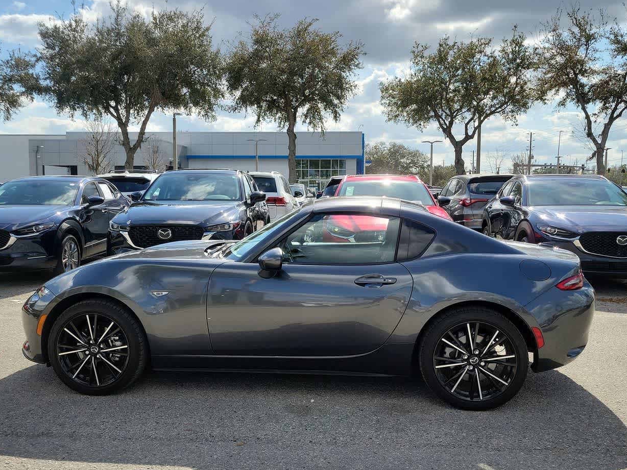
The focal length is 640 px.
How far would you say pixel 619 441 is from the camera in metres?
3.76

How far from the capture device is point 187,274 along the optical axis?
439 centimetres

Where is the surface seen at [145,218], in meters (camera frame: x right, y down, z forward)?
(-2.35, -0.23, 8.87)

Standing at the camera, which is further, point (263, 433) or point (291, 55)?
point (291, 55)

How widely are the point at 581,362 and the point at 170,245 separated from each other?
11.7 ft

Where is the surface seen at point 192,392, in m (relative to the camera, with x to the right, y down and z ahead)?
(-0.87, 1.13, 4.54)

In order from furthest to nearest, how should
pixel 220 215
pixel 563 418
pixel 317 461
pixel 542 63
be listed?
pixel 542 63 > pixel 220 215 > pixel 563 418 > pixel 317 461

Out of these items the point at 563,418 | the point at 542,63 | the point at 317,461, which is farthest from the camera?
the point at 542,63

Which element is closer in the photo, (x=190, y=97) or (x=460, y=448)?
(x=460, y=448)

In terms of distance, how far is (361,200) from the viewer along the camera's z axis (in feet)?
15.3

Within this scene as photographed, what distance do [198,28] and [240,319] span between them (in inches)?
1247

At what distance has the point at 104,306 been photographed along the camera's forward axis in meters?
4.36

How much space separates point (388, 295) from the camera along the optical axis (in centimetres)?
422

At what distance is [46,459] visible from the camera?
134 inches

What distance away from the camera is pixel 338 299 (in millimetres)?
4224

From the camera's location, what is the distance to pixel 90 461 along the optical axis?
3.39 m

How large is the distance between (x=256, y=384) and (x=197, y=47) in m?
31.0

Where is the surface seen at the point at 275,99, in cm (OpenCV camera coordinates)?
(-212, -761, 3623)

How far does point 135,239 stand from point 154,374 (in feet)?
13.5

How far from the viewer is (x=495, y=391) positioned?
167 inches

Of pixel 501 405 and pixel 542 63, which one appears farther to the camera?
pixel 542 63

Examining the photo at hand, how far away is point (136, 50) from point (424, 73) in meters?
15.9

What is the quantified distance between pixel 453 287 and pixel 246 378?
174 cm
